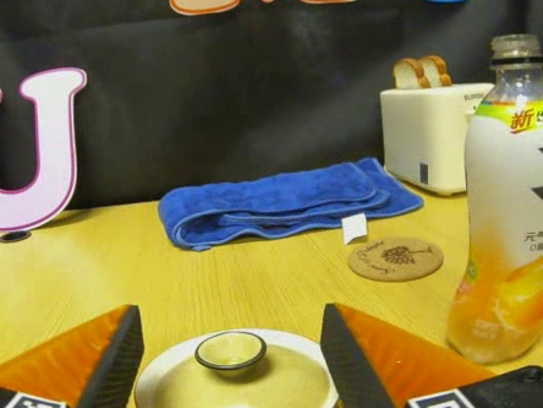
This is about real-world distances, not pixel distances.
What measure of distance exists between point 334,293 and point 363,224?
138 millimetres

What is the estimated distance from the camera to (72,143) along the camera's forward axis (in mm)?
564

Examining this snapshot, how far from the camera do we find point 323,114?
0.654 metres

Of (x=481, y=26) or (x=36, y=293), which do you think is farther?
(x=481, y=26)

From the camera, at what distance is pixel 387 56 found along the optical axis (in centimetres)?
64.4

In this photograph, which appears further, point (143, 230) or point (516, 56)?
point (143, 230)

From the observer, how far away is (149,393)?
5.02 inches

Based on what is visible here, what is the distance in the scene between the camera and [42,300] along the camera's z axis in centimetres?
30.6

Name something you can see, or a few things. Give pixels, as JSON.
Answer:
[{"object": "lidded teacup", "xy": [236, 398]}]

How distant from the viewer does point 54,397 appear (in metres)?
0.082

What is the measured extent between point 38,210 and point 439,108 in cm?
59.4

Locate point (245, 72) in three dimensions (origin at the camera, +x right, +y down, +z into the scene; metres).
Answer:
(-0.040, -0.239, 0.598)

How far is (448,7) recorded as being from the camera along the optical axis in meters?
0.622

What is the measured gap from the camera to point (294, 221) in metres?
0.453

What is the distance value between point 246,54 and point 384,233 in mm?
391

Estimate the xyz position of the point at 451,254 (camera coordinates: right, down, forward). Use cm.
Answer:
(16.4, 5.7, 33.1)

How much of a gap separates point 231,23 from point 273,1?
0.279 feet
